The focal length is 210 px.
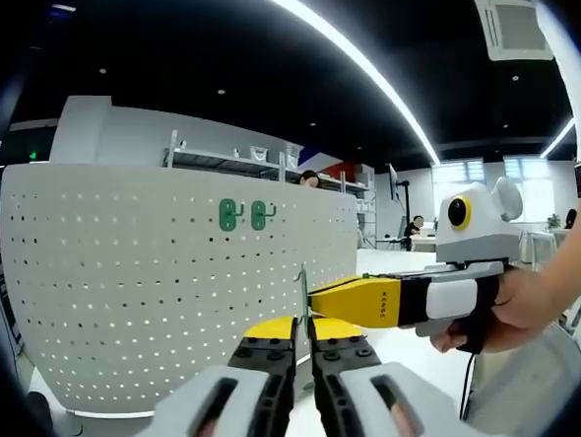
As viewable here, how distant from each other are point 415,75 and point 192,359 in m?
3.16

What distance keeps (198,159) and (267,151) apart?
1.03 m

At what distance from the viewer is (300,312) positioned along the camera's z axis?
374 millimetres

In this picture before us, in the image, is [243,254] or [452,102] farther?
[452,102]

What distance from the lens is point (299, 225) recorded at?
374 mm

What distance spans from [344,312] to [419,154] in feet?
18.30

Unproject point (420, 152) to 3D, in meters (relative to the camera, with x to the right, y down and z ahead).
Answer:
(3.207, -1.641, 4.239)

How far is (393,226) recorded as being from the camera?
16.141 ft

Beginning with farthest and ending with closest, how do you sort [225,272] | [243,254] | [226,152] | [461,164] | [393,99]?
[461,164] > [226,152] > [393,99] > [243,254] > [225,272]

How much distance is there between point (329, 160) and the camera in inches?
182.91

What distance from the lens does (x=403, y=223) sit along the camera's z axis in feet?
6.73

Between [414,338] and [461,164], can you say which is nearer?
[414,338]

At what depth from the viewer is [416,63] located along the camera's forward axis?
1.65m

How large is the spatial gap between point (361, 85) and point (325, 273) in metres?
2.79

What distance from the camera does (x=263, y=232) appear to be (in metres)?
0.32

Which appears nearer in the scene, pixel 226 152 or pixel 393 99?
pixel 393 99

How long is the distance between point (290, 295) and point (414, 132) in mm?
4320

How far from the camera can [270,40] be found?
1.52m

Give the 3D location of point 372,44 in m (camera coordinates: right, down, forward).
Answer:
(0.854, -1.868, 1.524)

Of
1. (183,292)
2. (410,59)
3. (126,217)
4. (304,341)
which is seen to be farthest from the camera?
(410,59)

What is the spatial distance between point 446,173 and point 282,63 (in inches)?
205.01

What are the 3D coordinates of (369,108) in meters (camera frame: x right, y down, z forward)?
(1.235, -1.750, 2.796)

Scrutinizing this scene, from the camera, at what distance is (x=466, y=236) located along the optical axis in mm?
121
